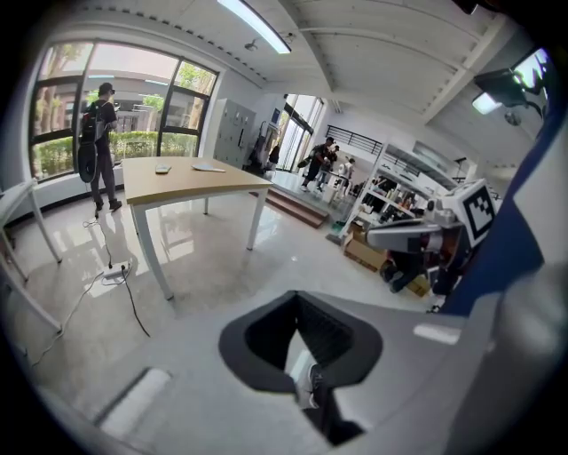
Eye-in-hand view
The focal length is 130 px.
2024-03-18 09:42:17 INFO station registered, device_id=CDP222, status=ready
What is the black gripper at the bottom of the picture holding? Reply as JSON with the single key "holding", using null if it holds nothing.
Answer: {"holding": null}
Estimate depth: the point at (338, 291). Answer in cm. Round it.
Answer: Approximately 124 cm.
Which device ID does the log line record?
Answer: The log line records the device ID CDP222.
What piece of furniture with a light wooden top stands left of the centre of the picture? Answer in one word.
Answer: Table
What's the spatial distance between the table at (185, 182) and the point at (200, 331) (cm)? Round it.
Answer: Approximately 86 cm.
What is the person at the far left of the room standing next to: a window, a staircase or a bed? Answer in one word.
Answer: Window
